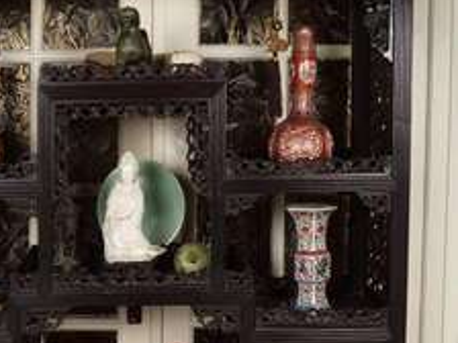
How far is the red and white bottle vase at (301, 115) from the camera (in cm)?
249.0
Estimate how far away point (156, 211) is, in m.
2.71
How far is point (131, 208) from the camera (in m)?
2.49
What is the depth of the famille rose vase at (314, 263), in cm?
252.7
